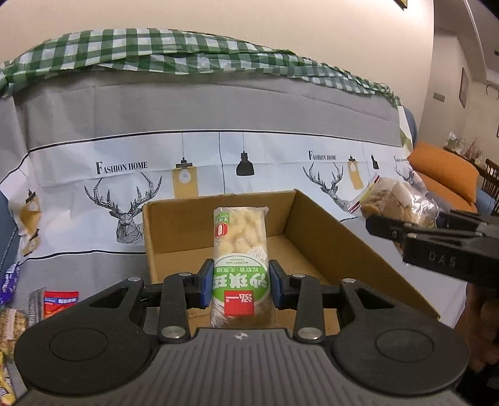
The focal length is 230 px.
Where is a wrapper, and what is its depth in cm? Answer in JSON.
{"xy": [241, 300], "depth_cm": 12.6}
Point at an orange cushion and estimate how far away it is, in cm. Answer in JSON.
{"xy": [423, 162], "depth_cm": 98.3}
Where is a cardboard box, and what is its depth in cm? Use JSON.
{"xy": [305, 239], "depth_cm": 41.9}
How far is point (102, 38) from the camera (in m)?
0.361
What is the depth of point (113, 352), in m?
0.046
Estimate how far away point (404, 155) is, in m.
1.035
